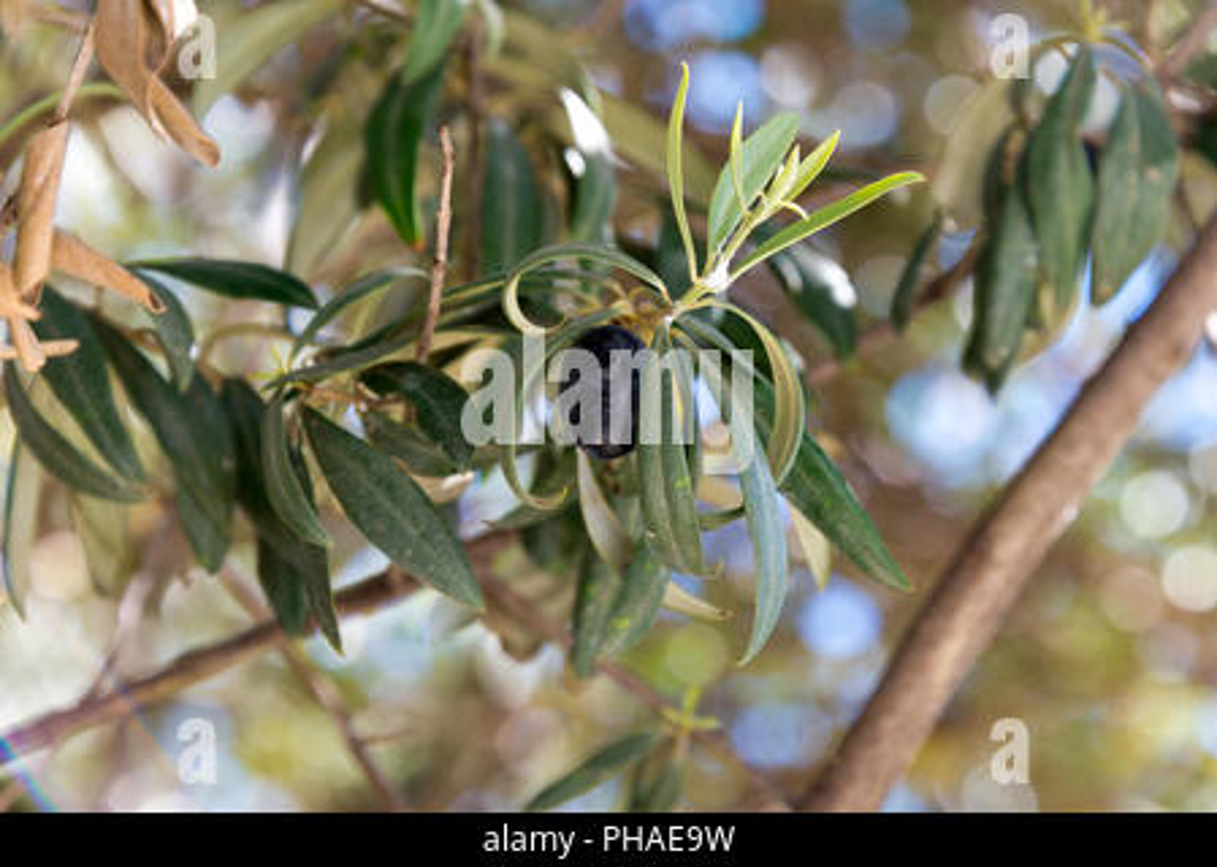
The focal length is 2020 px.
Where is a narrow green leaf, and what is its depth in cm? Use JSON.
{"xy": [757, 521], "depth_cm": 28.5}
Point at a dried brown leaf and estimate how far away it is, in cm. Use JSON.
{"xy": [39, 207], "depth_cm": 27.6}
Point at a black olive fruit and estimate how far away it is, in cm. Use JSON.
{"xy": [608, 391], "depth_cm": 29.8}
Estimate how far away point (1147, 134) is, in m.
0.420
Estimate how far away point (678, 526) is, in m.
0.294
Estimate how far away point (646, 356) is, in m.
0.296
